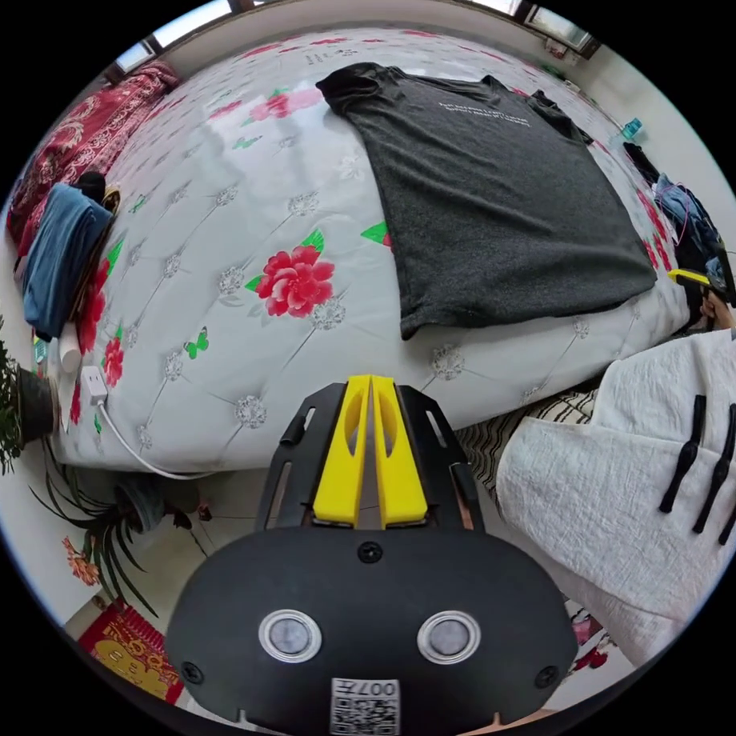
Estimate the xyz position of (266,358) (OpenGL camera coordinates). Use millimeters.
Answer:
(-95, 9, -200)

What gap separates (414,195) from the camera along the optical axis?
0.199m

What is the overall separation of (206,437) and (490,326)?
1.032 feet

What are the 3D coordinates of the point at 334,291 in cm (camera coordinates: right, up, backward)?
(-3.1, 7.1, -20.3)

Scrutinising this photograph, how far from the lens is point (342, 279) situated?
0.204m

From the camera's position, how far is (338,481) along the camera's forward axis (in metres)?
0.068

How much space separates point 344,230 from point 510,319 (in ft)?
0.615

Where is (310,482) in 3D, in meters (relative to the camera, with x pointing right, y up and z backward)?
(-0.019, -0.038, -0.067)

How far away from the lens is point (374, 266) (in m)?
0.204

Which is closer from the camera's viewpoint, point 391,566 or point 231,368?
point 391,566

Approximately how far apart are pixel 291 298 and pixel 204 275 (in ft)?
0.405

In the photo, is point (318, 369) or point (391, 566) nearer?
point (391, 566)

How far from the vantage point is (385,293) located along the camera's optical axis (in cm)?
20.2

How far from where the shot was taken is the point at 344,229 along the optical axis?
0.207m

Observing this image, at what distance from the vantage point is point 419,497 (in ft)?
0.208

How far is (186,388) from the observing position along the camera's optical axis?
20.1 centimetres

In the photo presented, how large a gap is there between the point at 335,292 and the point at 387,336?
0.210 ft

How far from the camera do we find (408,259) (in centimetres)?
19.5

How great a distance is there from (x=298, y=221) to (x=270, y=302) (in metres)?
0.096

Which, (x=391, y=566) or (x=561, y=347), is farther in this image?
(x=561, y=347)

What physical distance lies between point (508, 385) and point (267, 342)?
0.792 ft
